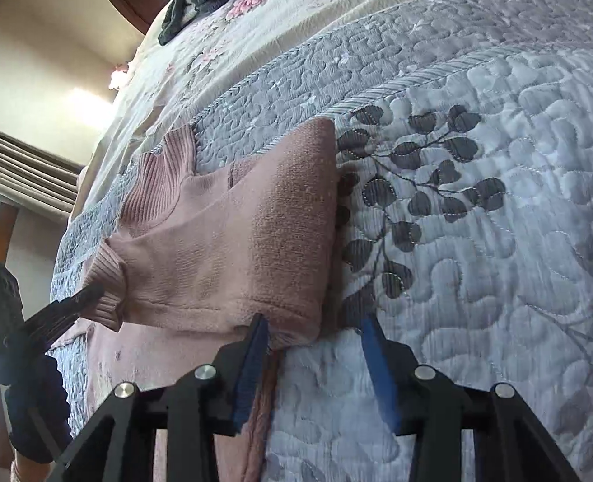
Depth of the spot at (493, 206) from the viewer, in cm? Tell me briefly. The spot at (493, 206) appears at a camera distance of 12.4 cm.
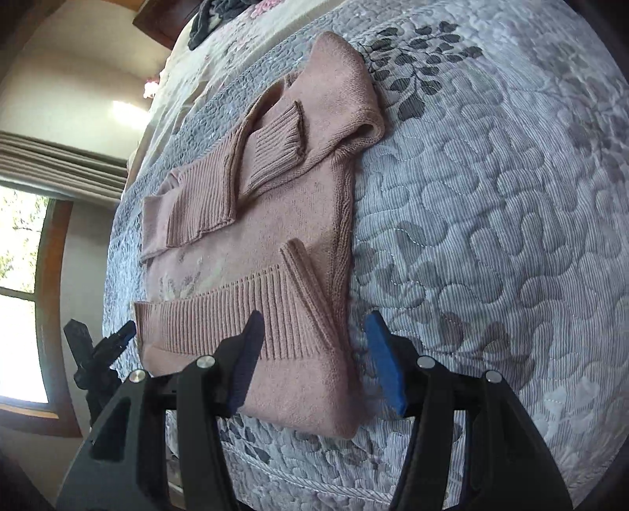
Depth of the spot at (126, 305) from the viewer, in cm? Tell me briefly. The spot at (126, 305) appears at a camera distance of 50.0 cm.
